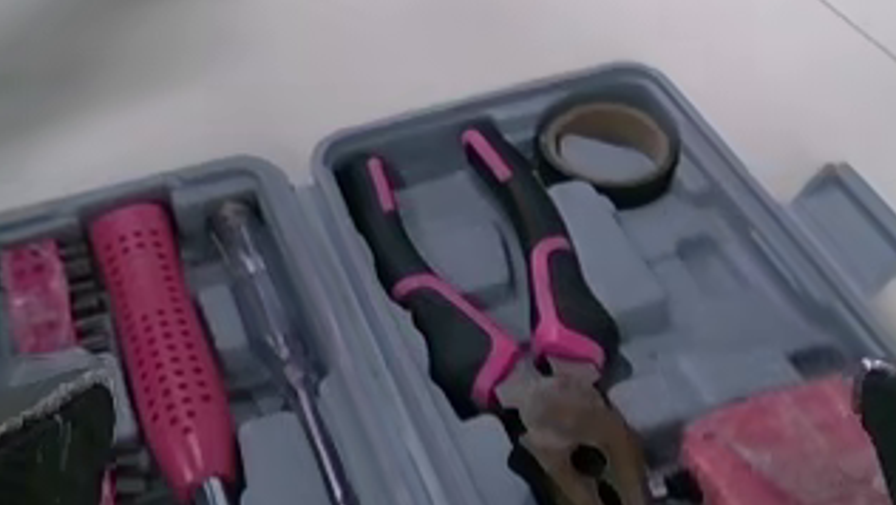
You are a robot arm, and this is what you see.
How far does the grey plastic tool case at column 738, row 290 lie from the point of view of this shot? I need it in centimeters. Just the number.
30.6
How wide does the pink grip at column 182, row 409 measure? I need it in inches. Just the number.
0.9
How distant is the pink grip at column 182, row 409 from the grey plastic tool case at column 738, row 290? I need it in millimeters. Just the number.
154
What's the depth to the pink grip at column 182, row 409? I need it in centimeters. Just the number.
27.7
